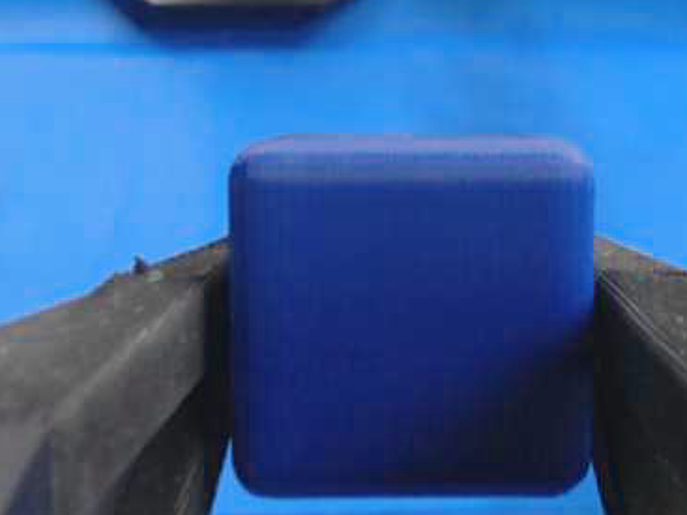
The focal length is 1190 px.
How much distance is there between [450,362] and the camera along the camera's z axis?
11.9 centimetres

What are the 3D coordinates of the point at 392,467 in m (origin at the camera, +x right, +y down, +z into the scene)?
(0.005, 0.021, 0.122)

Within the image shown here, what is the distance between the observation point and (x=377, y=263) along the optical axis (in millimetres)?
118

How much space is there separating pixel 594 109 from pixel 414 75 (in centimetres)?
9.2

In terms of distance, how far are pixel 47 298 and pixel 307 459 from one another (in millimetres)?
398

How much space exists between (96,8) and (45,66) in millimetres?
47

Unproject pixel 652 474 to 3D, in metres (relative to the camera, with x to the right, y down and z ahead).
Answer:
(0.034, 0.024, 0.131)

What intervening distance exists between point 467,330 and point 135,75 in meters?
0.50

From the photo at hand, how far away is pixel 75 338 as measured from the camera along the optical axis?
11.6 cm

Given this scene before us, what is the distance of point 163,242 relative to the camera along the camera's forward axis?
1.720 ft

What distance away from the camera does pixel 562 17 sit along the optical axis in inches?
24.86

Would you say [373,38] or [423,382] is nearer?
[423,382]

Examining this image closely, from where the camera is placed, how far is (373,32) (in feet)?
2.03

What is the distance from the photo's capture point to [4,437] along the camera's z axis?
9.3cm

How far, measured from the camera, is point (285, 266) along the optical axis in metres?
0.12

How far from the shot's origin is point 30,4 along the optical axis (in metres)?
0.62

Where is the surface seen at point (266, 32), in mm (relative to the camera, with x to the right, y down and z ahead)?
(-40, -117, 619)

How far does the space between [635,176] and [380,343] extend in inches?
18.21

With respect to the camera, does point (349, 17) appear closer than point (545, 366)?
No

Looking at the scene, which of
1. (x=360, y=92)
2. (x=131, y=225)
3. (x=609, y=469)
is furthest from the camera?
(x=360, y=92)

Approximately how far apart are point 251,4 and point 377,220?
0.50 metres

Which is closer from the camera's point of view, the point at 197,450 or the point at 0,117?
the point at 197,450

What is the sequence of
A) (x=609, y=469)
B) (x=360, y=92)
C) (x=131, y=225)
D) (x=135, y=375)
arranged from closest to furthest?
1. (x=135, y=375)
2. (x=609, y=469)
3. (x=131, y=225)
4. (x=360, y=92)
